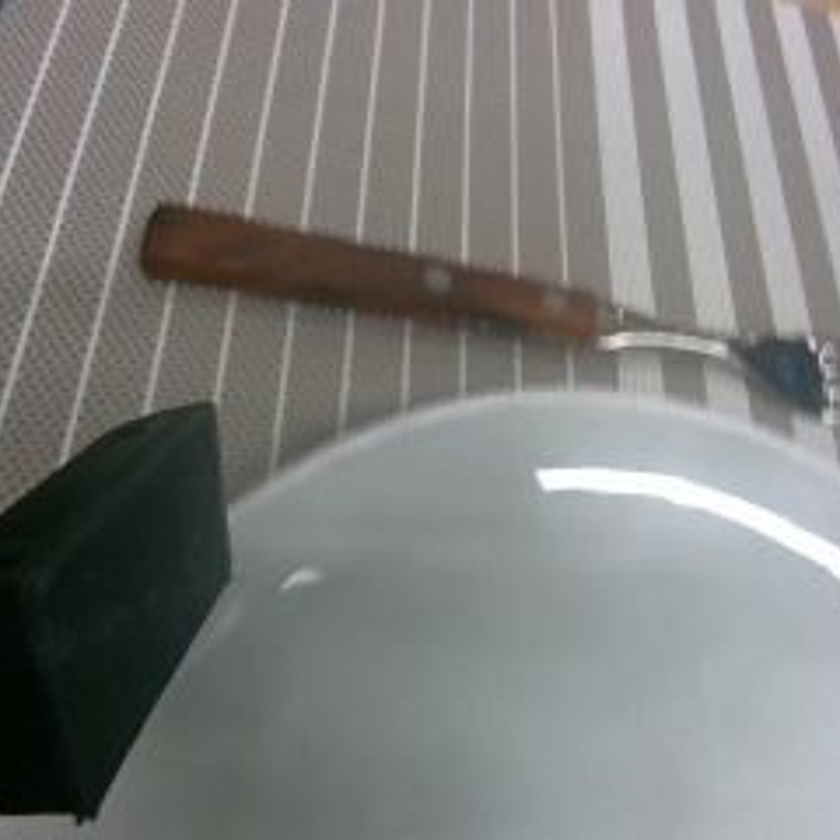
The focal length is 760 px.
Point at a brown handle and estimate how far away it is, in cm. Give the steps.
Pixel: (211, 250)
Opposite edges: (143, 237), (592, 314)
Size in the image = √((592 - 143)² + (314 - 237)²) = 456 px
Actual size ≈ 10.1 cm
Distance = focal length × actual size / size in the image = 760 × 10.1 / 456 = 16.8 cm
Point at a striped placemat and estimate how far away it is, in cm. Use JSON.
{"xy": [726, 159], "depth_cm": 21.8}
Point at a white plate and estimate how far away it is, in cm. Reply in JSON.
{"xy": [558, 638], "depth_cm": 14.8}
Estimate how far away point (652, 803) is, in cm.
13.9
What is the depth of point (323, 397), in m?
0.162
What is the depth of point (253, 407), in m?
0.157
